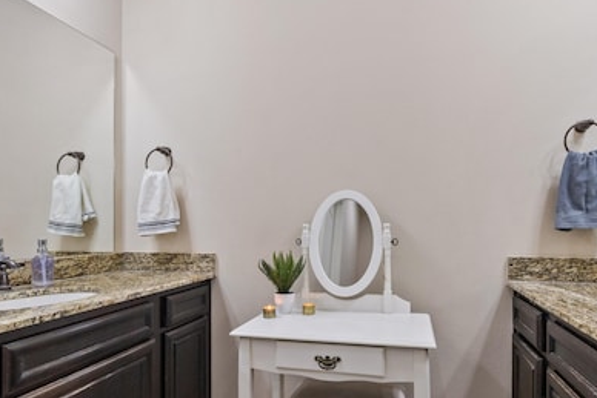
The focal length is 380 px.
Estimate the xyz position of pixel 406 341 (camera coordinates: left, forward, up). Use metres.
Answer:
(-0.37, 1.22, -0.49)

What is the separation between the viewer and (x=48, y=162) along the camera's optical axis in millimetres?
1906

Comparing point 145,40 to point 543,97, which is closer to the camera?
point 543,97

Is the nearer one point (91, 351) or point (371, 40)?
point (91, 351)

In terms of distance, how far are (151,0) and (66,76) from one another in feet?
2.15

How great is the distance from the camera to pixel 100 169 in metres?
2.13

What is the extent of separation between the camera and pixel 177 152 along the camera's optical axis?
2150mm

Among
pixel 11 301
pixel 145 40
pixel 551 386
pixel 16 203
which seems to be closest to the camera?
pixel 551 386

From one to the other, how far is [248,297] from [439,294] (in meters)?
0.96

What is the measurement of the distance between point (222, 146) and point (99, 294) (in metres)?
0.96

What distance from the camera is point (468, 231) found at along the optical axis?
168 cm

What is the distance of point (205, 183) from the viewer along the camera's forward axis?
6.85 ft

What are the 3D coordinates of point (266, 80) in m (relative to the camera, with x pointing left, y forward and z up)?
(0.15, 2.03, 0.60)

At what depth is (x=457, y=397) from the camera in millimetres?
1626

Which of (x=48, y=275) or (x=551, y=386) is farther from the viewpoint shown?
(x=48, y=275)

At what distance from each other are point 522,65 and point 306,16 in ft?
3.47

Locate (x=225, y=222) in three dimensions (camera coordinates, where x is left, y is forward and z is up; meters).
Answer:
(0.38, 2.04, -0.13)

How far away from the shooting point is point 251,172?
6.62ft

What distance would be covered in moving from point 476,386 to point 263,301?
110 cm

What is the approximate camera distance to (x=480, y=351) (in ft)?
5.33

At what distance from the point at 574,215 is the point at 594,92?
1.85 feet

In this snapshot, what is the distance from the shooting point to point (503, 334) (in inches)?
63.1

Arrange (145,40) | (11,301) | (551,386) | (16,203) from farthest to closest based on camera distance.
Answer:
(145,40)
(16,203)
(11,301)
(551,386)
